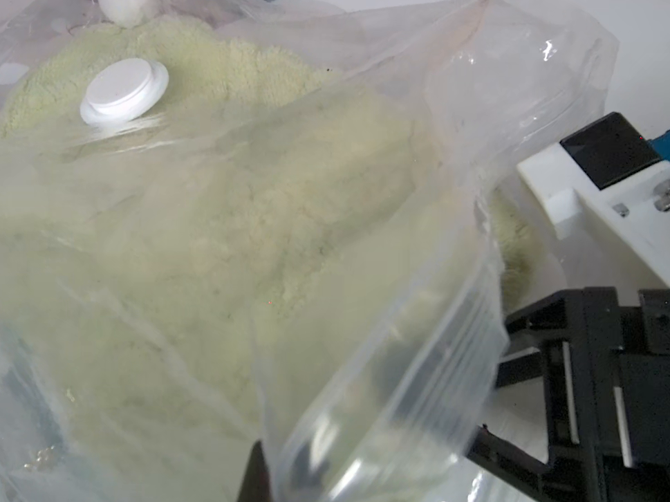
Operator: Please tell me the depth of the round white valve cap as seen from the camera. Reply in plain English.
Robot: Roughly 27.8cm from the viewpoint.
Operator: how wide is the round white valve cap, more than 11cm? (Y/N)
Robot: N.
